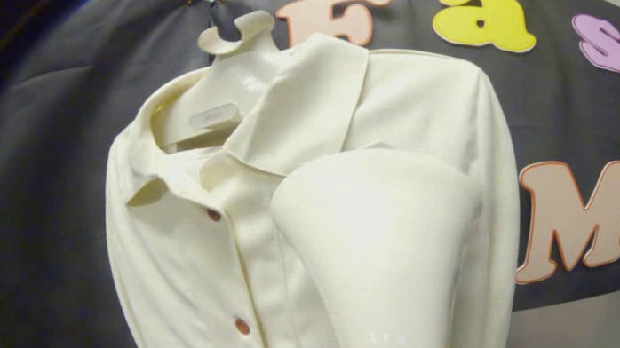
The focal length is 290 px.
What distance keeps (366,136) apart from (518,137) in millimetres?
487

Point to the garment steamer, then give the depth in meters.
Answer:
(385, 265), 0.100 meters

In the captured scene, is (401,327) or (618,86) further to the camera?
(618,86)

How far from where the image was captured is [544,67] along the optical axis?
0.457m

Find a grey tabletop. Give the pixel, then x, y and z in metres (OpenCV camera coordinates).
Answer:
(611, 344), at (0.410, 0.257, 0.164)

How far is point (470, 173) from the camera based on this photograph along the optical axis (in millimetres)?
159

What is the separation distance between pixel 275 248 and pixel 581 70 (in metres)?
0.753

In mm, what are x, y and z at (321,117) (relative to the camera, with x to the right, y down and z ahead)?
(5, -41, 182)

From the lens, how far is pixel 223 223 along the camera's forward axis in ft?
0.647

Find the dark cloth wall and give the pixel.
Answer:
(43, 175)

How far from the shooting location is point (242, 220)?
0.627 ft

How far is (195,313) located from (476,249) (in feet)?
0.767

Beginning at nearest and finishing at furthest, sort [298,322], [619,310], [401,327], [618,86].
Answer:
[401,327], [298,322], [619,310], [618,86]

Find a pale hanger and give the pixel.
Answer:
(233, 70)

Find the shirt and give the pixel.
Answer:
(202, 265)

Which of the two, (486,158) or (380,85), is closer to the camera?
(486,158)

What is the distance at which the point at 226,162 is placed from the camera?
0.199m

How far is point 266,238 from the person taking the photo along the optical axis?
7.37 inches

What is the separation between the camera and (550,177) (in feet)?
1.489

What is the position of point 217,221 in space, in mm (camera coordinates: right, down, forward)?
(-68, 34, 200)

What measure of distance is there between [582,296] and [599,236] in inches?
7.80

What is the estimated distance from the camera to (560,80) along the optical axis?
445mm
